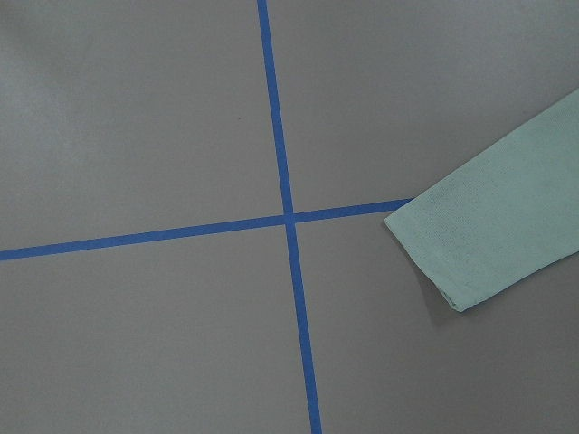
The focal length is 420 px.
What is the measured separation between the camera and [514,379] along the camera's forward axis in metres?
0.40

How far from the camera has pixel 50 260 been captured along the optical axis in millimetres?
429

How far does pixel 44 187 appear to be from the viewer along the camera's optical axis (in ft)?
1.44

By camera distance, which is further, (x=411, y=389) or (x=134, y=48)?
(x=134, y=48)

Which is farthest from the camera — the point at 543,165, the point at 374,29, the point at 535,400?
the point at 374,29

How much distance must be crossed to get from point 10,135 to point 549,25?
59.0cm

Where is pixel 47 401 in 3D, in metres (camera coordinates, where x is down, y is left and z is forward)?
(0.179, 0.238, 0.410)

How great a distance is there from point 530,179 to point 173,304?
0.38 metres

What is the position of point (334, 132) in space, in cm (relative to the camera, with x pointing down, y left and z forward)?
(-9.1, -4.6, 43.9)

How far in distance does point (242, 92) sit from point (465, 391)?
0.37m

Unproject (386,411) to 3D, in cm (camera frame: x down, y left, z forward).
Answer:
(18.3, -9.2, 40.0)

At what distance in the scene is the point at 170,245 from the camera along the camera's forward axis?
428mm

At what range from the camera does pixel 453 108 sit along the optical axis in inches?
17.27

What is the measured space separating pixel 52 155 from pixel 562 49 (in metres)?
0.55

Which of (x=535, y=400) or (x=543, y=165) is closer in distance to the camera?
(x=535, y=400)

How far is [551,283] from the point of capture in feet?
1.35

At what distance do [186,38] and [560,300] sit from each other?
46.9 centimetres

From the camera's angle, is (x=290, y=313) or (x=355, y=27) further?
(x=355, y=27)

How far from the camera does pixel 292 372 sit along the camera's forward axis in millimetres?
407

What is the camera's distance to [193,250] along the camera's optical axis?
0.43 m

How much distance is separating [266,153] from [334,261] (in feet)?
0.43

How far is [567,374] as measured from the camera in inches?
15.70

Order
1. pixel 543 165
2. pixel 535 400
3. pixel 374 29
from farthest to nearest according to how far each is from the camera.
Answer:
1. pixel 374 29
2. pixel 543 165
3. pixel 535 400
